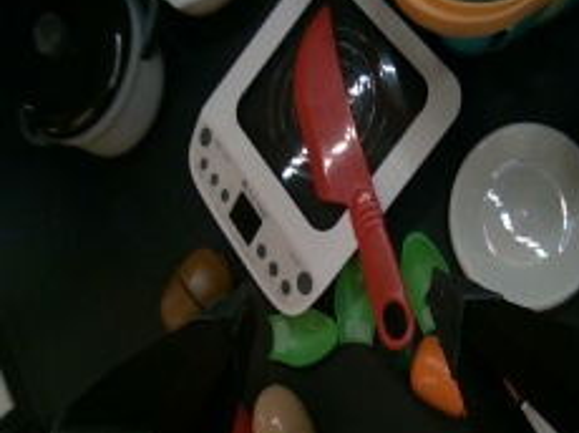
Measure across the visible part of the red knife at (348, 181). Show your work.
Real size ≈ 3.7 cm
Opposite edges: (318, 190), (369, 176)
Apparent size = √((369 - 318)² + (190 - 176)²) = 53 px
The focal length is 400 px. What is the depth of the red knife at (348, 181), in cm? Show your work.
Distance from the camera = focal length · real size / apparent size = 400 · 3.7 / 53 = 27.9 cm
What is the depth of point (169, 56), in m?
0.372
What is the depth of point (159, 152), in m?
0.362
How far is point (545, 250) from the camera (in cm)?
26.6
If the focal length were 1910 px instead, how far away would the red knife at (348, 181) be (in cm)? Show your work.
Distance from the camera = focal length · real size / apparent size = 1910 · 3.7 / 53 = 133.3 cm
